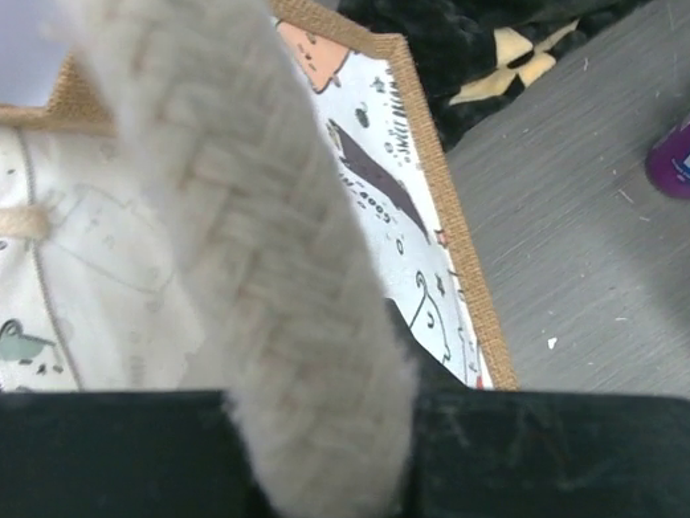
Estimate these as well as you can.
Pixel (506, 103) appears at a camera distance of 49.3cm.
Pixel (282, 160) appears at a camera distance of 5.6cm.
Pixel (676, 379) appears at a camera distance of 44.1cm.
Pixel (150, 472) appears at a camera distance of 3.2cm.
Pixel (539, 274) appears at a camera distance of 47.5cm.
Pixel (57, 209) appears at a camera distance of 17.8cm.
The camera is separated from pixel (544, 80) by 49.6cm.
